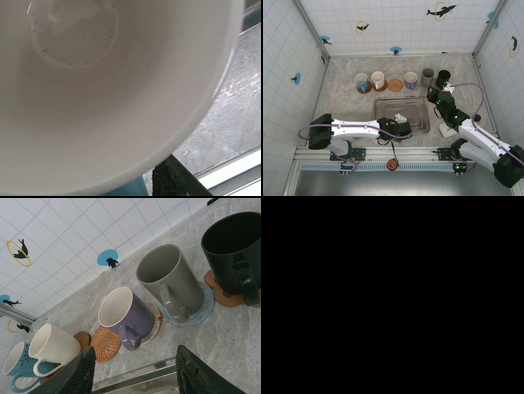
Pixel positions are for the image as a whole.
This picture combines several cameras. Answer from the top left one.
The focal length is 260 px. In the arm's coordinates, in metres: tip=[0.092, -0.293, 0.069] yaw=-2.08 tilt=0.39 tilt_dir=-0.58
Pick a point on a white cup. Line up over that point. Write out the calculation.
White cup: at (74, 45)
Going straight down, the gripper lands at: (99, 117)
Gap right in the picture ≈ -0.013 m
Gap up in the picture ≈ 0.044 m
Picture right, in the arm's axes = (cos(yaw), sin(yaw)) = (cos(-2.08), sin(-2.08)) = (-0.487, -0.873)
Picture up, in the arm's axes = (-sin(yaw), cos(yaw)) = (0.873, -0.487)
Move = gap right × picture right + gap up × picture up = -0.013 × (-0.487, -0.873) + 0.044 × (0.873, -0.487) = (0.045, -0.010) m
Goal = tip + move = (0.092, -0.293) + (0.045, -0.010) = (0.137, -0.303) m
Distance to move = √(0.045² + (-0.010)²) = 0.046 m
Lined up before the move (within 0.02 m)? 0.046 ≥ 0.02, so no
